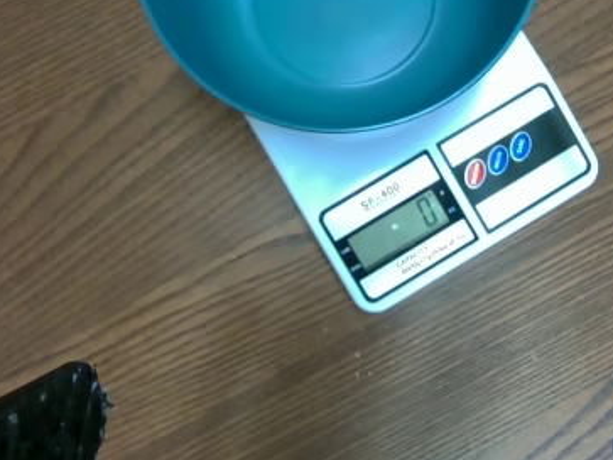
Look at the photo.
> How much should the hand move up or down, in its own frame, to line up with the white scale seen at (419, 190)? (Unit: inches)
2.0 inches down.
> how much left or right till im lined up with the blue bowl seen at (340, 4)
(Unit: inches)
0.6 inches to the left.
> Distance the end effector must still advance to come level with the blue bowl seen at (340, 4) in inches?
8.9 inches.
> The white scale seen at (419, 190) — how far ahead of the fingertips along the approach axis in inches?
7.6 inches.
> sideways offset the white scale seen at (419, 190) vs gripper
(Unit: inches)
1.0 inches to the right.
